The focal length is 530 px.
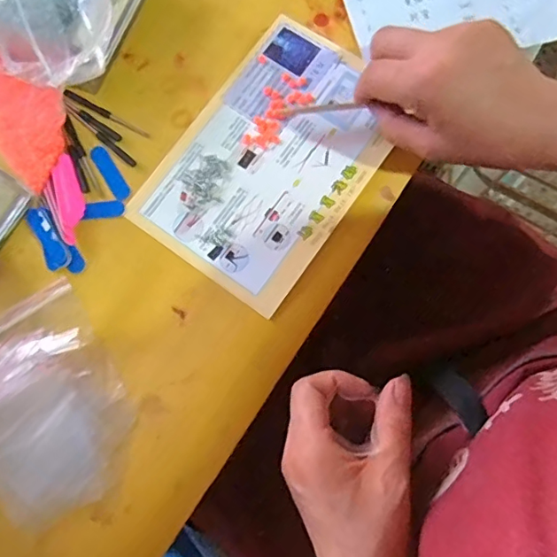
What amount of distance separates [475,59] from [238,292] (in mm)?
213

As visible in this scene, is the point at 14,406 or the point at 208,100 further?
the point at 208,100

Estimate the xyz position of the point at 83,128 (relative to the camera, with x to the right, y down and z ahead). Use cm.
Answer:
(-15.3, -11.7, 40.7)

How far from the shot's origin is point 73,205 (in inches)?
15.47

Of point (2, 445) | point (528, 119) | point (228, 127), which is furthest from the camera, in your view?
point (228, 127)

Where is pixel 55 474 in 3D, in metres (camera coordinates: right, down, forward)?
(-0.151, 0.132, 0.355)

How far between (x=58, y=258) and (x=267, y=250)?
0.15m

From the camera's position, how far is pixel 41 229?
0.39m

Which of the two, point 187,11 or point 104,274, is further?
point 187,11

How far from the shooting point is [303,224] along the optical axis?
387mm

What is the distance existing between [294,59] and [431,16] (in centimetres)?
11.5

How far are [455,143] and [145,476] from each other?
301mm

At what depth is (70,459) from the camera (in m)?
0.36

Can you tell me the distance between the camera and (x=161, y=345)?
37.7 cm

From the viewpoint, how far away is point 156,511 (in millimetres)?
362

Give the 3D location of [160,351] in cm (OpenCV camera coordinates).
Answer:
(-8.4, 5.3, 37.6)

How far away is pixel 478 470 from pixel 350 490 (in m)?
0.08

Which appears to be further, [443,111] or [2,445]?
[2,445]

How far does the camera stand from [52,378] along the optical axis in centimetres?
36.6

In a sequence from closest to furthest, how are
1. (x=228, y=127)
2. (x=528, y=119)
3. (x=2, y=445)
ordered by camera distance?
(x=528, y=119), (x=2, y=445), (x=228, y=127)

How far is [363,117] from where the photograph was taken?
39.5 centimetres

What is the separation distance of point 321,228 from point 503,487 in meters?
0.20

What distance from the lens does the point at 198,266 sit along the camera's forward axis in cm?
38.5
